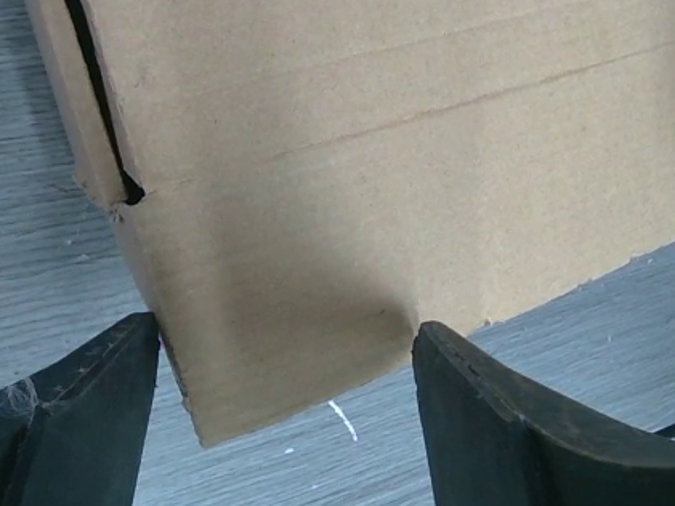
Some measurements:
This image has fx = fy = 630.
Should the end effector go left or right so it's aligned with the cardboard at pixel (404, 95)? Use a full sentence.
Relative to my fingers, the cardboard is on my right.

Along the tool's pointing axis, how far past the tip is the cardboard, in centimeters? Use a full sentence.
The approach depth from the fingertips to the cardboard is about 3.7 centimetres.

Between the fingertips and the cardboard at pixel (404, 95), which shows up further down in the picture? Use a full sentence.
The fingertips are further down in the picture.

